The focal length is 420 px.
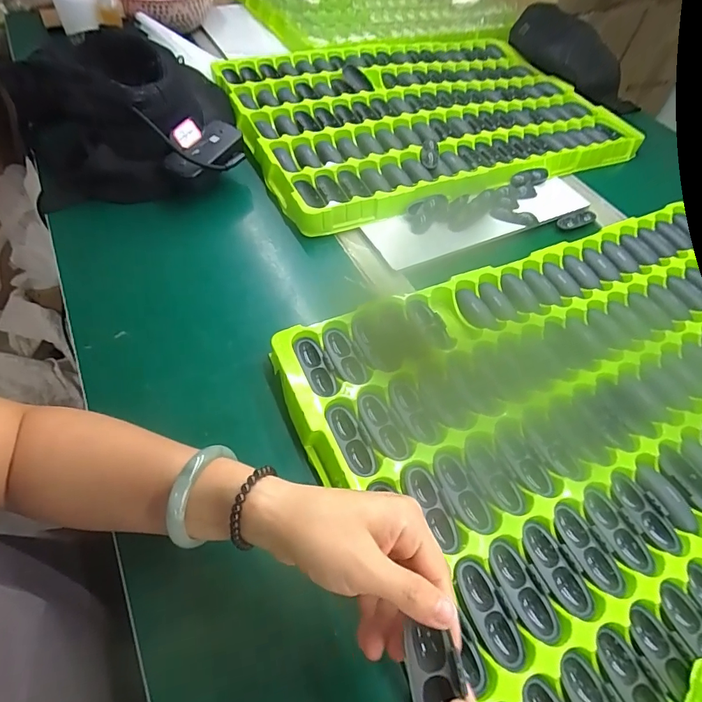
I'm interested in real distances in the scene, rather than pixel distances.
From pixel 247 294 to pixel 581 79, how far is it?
707 millimetres

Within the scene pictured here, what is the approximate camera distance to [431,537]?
243 millimetres

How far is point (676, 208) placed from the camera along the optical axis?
1.806 ft

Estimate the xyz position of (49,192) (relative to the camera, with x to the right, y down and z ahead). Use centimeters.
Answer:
(-37.1, -19.5, 52.2)

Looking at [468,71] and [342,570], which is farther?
[468,71]

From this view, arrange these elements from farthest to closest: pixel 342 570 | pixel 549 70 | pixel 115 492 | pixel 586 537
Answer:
pixel 549 70, pixel 586 537, pixel 115 492, pixel 342 570

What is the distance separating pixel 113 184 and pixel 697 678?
2.282 ft

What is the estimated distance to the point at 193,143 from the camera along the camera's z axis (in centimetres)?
52.0

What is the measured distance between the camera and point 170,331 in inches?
16.81

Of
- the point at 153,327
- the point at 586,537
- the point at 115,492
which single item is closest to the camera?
the point at 115,492

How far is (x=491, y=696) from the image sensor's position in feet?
0.85

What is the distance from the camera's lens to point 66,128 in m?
0.51

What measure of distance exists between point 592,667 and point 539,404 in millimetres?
192

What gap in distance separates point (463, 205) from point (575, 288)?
0.572 feet

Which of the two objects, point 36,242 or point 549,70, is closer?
point 549,70

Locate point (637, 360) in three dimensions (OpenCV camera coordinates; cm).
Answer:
(28.9, 1.0, 42.8)

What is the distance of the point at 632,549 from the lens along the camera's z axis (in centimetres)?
32.4

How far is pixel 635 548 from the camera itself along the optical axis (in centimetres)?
32.4

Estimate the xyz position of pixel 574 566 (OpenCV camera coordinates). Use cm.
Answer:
(16.3, 15.7, 31.0)

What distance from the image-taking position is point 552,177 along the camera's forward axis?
2.017ft

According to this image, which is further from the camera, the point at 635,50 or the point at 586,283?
the point at 635,50

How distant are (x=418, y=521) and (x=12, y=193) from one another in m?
1.09

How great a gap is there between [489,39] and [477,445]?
0.85 m
